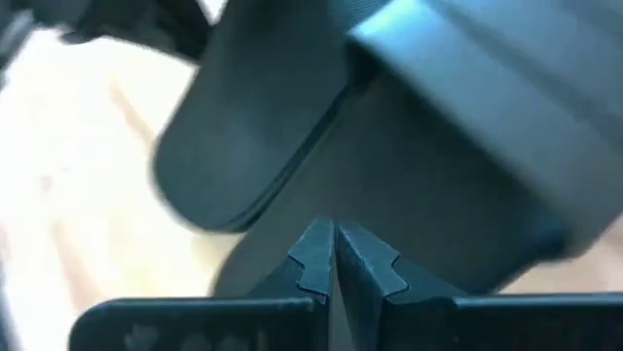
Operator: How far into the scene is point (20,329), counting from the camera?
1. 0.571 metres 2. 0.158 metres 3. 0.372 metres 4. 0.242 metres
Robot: 4. 0.242 metres
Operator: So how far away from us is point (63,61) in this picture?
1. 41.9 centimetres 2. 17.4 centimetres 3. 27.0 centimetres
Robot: 3. 27.0 centimetres
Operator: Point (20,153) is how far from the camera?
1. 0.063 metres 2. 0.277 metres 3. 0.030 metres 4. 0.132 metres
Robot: 2. 0.277 metres
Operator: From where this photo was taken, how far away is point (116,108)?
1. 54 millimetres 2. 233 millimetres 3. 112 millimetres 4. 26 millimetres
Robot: 2. 233 millimetres
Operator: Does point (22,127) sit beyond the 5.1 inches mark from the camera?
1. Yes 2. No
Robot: 1. Yes
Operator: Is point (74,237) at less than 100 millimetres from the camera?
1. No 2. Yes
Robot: 1. No
